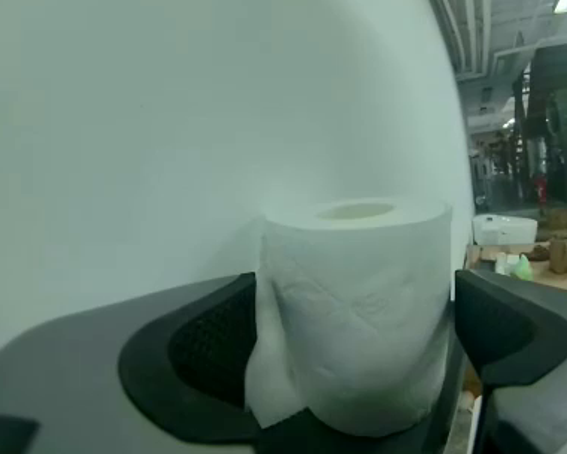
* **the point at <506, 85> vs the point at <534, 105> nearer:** the point at <534, 105>
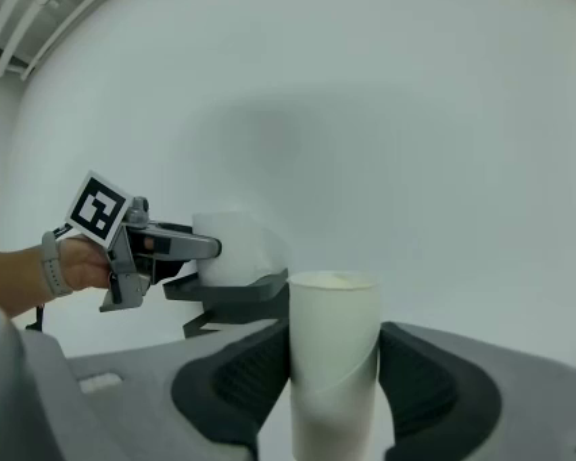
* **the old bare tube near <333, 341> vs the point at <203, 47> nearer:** the old bare tube near <333, 341>
